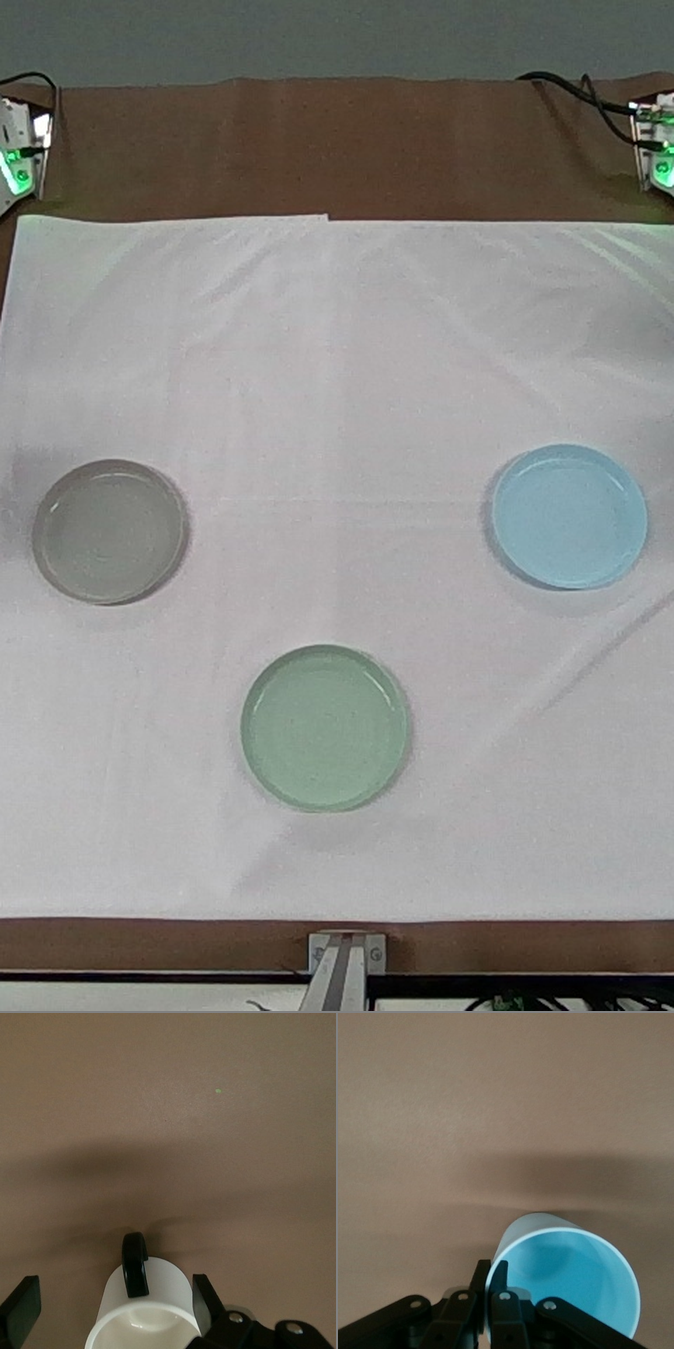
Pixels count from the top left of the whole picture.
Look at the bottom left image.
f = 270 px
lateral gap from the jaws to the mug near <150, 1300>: Right by 2 centimetres.
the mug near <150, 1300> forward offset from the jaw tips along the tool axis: 3 centimetres.
